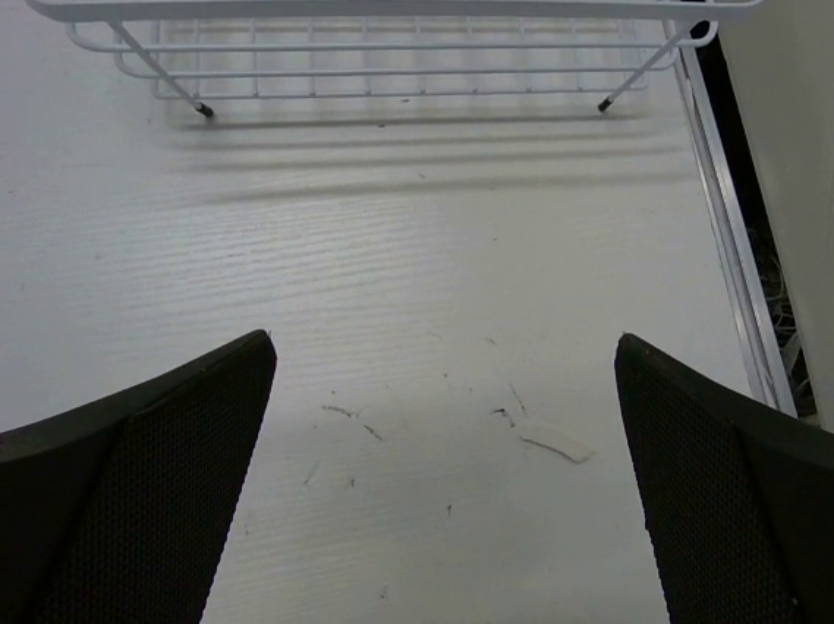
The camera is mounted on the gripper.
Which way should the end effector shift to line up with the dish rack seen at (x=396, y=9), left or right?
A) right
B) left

B

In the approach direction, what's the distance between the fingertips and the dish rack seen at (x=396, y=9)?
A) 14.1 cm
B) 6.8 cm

A

